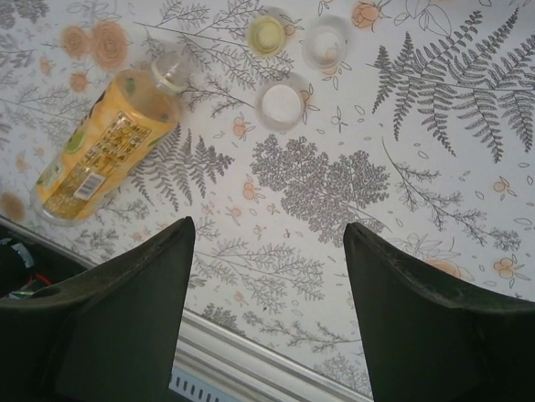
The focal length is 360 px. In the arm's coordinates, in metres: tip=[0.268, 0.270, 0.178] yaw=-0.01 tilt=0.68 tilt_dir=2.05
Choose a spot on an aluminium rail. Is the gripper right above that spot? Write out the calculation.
Aluminium rail: pixel (252, 365)
Spot straight below the gripper: (341, 152)
Gap right in the image ≈ -0.085 m
Gap up in the image ≈ -0.249 m
Image right, in the arm's axes = (cos(yaw), sin(yaw)) = (cos(-0.01), sin(-0.01)) = (1.000, -0.010)
Image up, in the arm's axes = (-sin(yaw), cos(yaw)) = (0.010, 1.000)
Move = gap right × image right + gap up × image up = -0.085 × (1.000, -0.010) + (-0.249) × (0.010, 1.000) = (-0.087, -0.248) m
New position = tip + move = (0.268, 0.270) + (-0.087, -0.248) = (0.181, 0.022) m
Length of the move = √((-0.087)² + (-0.248)²) = 0.263 m
Lined up (within 0.02 m)? 0.263 ≥ 0.02, so no
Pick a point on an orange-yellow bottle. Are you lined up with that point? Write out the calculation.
Orange-yellow bottle: pixel (106, 146)
Spot straight below the gripper: (341, 152)
Gap right in the image ≈ -0.186 m
Gap up in the image ≈ 0.004 m
Image right, in the arm's axes = (cos(yaw), sin(yaw)) = (cos(-0.01), sin(-0.01)) = (1.000, -0.010)
Image up, in the arm's axes = (-sin(yaw), cos(yaw)) = (0.010, 1.000)
Move = gap right × image right + gap up × image up = -0.186 × (1.000, -0.010) + 0.004 × (0.010, 1.000) = (-0.186, 0.006) m
New position = tip + move = (0.268, 0.270) + (-0.186, 0.006) = (0.082, 0.276) m
Length of the move = √((-0.186)² + 0.006²) = 0.186 m
Lined up (within 0.02 m)? 0.186 ≥ 0.02, so no
